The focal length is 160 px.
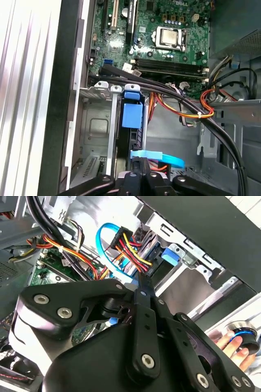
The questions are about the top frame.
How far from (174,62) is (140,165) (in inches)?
9.65

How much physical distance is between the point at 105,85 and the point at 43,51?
232mm

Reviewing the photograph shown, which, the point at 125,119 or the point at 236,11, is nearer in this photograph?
the point at 125,119

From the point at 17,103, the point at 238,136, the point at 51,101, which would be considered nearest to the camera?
the point at 51,101

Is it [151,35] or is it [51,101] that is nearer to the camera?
[51,101]

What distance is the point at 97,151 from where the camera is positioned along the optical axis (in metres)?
0.320

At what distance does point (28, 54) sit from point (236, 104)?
15.52 inches

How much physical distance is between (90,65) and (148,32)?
0.453ft

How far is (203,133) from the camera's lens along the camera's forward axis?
285 mm

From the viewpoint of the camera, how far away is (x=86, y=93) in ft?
0.744

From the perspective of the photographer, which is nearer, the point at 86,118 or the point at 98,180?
the point at 98,180

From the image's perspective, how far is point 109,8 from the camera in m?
0.327

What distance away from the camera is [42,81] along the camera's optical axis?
12.79 inches

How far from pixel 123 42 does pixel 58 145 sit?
0.796ft

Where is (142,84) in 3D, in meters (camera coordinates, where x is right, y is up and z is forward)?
(0.019, 0.024, 0.251)

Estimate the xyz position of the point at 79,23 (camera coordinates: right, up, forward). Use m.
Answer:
(-0.053, 0.080, 0.168)

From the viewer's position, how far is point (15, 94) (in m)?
0.318

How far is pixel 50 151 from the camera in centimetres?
15.1

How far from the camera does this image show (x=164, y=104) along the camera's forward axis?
26.1 centimetres

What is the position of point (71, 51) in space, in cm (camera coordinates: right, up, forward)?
(-5.9, 4.9, 16.0)

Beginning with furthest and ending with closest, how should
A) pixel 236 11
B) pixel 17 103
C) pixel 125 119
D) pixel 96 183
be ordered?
pixel 17 103, pixel 236 11, pixel 125 119, pixel 96 183

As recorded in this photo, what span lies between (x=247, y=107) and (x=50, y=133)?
0.838ft

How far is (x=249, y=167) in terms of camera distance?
10.57 inches
